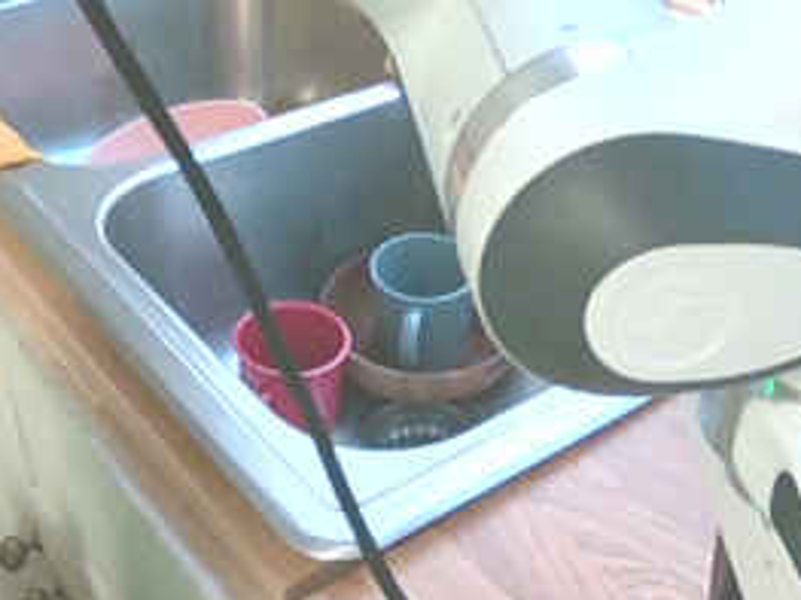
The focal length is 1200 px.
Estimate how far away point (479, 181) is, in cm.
32.4
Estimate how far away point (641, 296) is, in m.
0.307
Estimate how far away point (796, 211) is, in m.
0.298
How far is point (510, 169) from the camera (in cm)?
31.2
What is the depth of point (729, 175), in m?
0.297
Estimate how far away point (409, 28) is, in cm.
39.5
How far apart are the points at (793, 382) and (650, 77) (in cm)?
11.4
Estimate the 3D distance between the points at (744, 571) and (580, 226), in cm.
21.1
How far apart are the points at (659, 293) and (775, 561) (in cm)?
15.9
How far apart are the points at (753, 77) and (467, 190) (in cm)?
8.0
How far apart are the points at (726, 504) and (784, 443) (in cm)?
11.4
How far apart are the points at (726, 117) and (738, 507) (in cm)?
20.5
